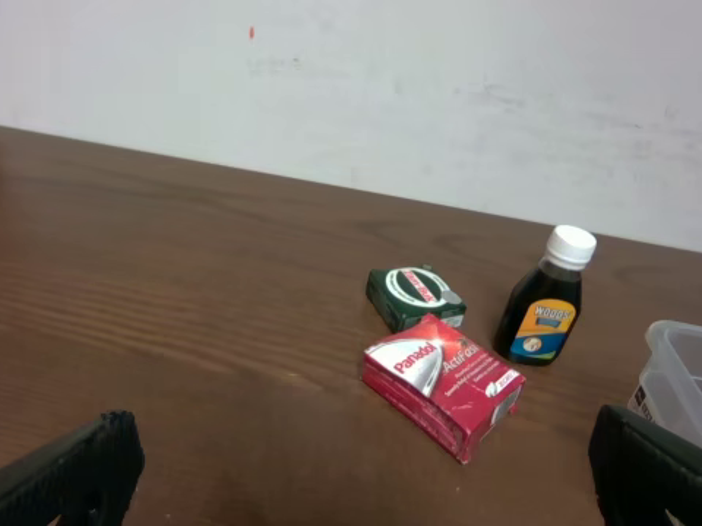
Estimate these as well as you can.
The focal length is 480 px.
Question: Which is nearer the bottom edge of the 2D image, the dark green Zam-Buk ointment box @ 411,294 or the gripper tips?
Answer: The gripper tips.

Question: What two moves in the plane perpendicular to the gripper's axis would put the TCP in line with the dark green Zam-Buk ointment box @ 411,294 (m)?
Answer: 0.046 m right / 0.121 m down.

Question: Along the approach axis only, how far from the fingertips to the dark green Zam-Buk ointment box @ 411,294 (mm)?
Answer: Approximately 267 mm.

